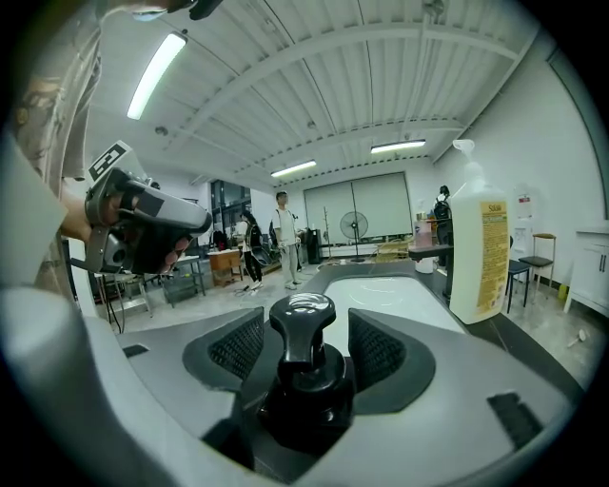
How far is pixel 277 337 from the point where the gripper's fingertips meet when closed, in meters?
0.20

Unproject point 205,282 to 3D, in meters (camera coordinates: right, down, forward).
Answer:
(-2.452, 1.017, 3.072)

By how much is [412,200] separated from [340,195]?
2.22 m

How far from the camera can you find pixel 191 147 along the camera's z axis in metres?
2.11

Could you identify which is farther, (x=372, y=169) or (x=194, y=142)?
(x=372, y=169)

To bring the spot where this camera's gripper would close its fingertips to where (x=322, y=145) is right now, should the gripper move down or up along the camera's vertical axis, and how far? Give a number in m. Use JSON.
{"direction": "up", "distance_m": 2.121}

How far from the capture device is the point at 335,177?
4.40 meters

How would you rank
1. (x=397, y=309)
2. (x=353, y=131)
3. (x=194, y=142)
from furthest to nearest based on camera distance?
(x=353, y=131) > (x=194, y=142) > (x=397, y=309)

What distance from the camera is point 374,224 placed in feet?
13.83

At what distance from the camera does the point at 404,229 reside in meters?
3.87

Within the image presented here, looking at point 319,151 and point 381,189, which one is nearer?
point 319,151

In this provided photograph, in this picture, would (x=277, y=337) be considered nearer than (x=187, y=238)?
No

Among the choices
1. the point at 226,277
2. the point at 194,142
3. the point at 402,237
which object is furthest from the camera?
the point at 402,237

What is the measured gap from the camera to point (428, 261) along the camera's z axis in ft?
1.32

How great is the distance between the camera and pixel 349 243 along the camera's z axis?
14.117 feet

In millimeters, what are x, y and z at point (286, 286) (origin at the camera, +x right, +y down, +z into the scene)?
(-328, 863, 2618)

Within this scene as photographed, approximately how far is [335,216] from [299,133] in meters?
2.62

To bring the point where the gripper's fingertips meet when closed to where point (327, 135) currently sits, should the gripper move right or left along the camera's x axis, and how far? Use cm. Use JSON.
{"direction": "right", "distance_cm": 49.8}

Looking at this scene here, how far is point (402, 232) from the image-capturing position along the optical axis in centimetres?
390.1

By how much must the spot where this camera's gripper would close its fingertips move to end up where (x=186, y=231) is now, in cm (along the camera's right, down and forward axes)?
(-11.9, -6.3, 2.2)

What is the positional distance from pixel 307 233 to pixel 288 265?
1.68 m

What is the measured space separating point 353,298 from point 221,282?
3331 mm

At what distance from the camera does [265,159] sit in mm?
3271

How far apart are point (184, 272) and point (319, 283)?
3.38m

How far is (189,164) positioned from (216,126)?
1.21 metres

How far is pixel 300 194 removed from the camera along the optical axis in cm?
480.2

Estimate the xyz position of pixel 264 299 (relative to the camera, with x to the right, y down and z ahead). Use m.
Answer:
(-0.652, 0.943, 2.186)
